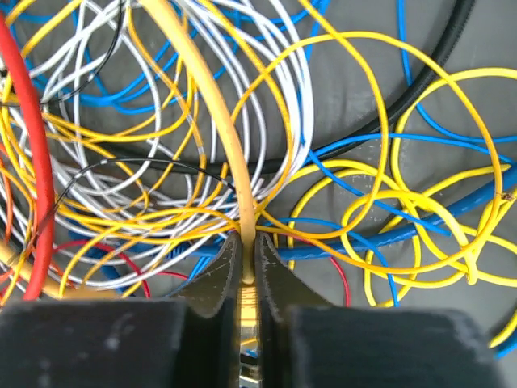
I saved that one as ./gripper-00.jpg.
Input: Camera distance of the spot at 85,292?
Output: approximately 15.4 centimeters
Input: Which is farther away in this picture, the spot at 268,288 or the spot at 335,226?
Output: the spot at 335,226
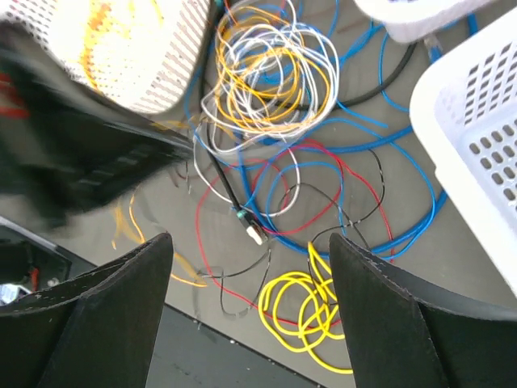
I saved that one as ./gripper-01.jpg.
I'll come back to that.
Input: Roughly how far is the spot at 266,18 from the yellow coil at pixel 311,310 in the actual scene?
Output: approximately 33.5 centimeters
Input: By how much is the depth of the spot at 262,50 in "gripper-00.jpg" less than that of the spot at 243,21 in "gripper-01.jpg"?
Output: 26.2 centimeters
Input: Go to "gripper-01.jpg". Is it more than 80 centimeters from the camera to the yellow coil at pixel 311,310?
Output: no
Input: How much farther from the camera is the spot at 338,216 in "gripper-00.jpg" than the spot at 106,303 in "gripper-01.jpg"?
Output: 6.8 centimeters
